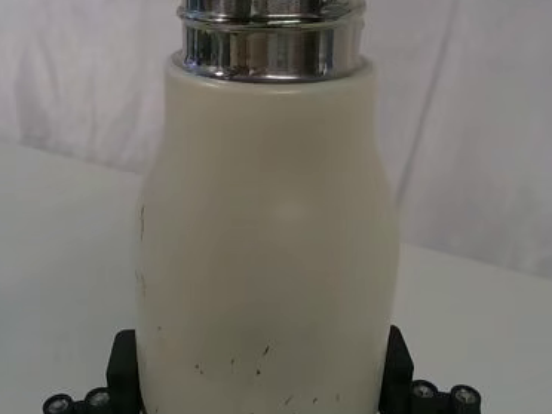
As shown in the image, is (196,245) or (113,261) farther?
(113,261)

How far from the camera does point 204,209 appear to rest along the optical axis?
0.121m

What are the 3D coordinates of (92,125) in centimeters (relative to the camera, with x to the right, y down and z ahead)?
(-20.0, -8.9, 62.1)

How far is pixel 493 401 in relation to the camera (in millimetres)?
321

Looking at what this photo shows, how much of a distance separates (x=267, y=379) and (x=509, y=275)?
0.337m

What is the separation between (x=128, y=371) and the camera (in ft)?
0.506

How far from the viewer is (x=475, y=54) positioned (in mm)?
437

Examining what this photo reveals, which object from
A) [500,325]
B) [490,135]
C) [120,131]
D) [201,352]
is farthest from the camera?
[120,131]

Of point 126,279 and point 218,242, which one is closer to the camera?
point 218,242

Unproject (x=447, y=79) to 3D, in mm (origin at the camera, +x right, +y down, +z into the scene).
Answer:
(132, -99, 453)

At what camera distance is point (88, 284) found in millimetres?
392

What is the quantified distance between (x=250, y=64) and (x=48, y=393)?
0.258 meters

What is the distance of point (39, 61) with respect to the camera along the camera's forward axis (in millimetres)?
614

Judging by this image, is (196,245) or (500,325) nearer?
(196,245)

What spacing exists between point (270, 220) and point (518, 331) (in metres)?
0.303

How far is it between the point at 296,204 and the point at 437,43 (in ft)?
1.201

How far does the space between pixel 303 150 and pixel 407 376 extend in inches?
2.98

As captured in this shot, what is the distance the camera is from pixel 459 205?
493 millimetres

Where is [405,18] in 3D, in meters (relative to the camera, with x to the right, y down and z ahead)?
(0.099, -0.145, 0.444)

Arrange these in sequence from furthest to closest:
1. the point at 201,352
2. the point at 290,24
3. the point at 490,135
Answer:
the point at 490,135, the point at 201,352, the point at 290,24

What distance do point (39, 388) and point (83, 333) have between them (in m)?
0.046

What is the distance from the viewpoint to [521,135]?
0.451 m

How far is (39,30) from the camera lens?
597mm
